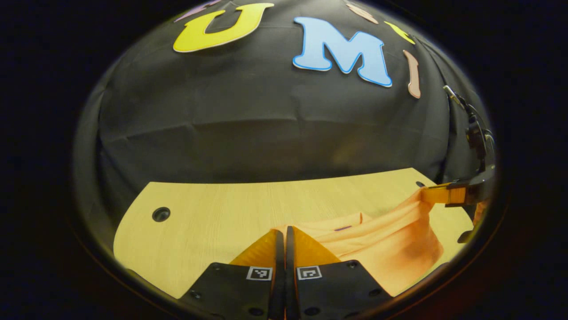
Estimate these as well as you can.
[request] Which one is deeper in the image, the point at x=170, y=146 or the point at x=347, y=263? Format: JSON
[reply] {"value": "point at x=170, y=146"}
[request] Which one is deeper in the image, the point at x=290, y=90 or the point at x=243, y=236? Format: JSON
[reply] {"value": "point at x=290, y=90"}
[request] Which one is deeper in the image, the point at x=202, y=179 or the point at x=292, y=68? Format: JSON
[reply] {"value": "point at x=202, y=179"}
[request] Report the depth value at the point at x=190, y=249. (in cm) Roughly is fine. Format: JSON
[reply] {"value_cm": 19}
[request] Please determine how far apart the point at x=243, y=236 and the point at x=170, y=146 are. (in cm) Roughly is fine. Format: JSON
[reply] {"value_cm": 37}
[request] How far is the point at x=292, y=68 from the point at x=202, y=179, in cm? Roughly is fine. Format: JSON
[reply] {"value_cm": 47}
